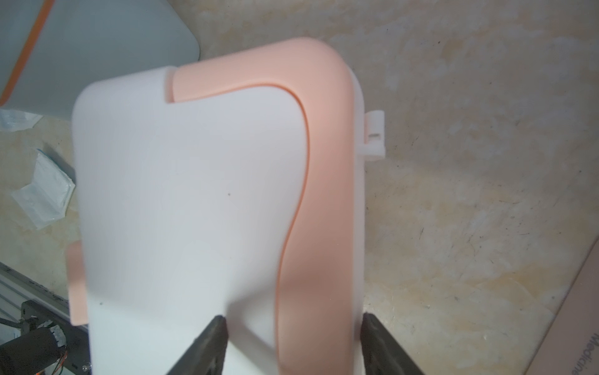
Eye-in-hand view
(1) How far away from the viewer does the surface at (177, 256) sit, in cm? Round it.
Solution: approximately 9cm
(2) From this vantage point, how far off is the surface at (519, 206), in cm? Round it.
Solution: approximately 17cm
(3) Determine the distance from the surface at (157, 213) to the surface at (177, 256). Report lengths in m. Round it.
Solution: approximately 0.02m
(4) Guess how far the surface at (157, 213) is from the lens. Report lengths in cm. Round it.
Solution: approximately 9cm
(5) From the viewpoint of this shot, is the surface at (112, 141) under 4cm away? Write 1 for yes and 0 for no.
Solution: 0
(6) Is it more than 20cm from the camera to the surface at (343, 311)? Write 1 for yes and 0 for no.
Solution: 0
